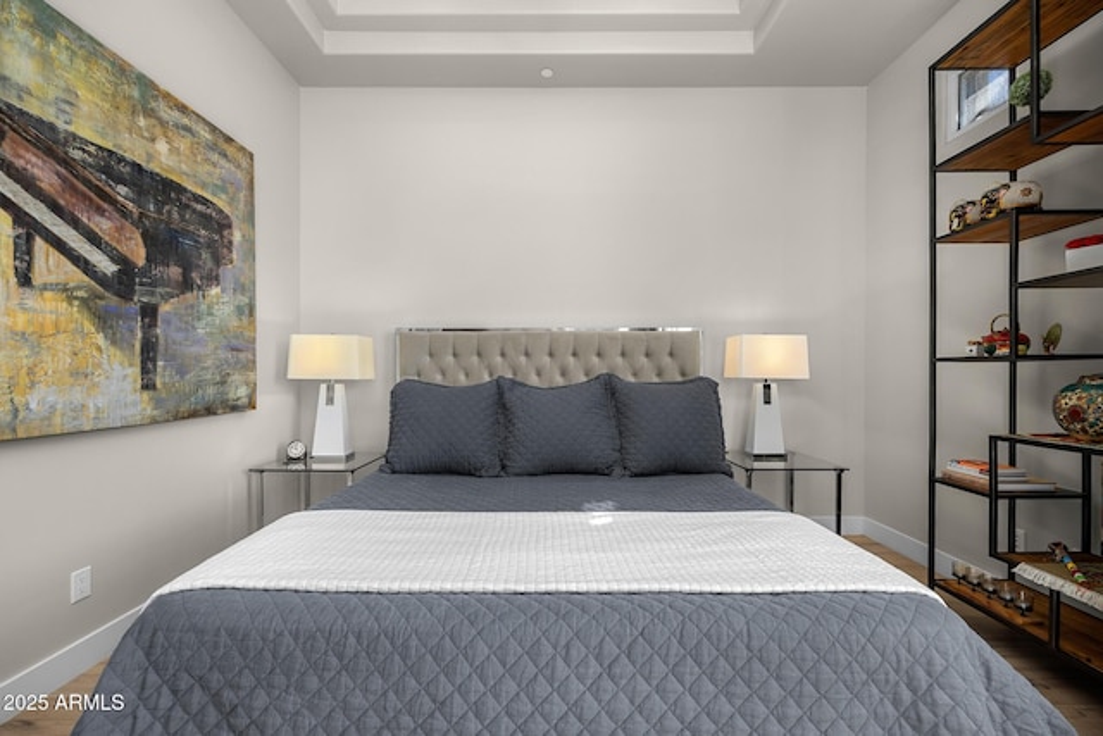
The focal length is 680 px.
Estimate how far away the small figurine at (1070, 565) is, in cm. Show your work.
Endpoints: (1053, 541), (1079, 583)
Actual size ≈ 16.9 cm
Size in pixels = √((1079 - 1053)² + (583 - 541)²) = 49 px
Distance = focal length · actual size / size in pixels = 680 · 16.9 / 49 = 234.5 cm
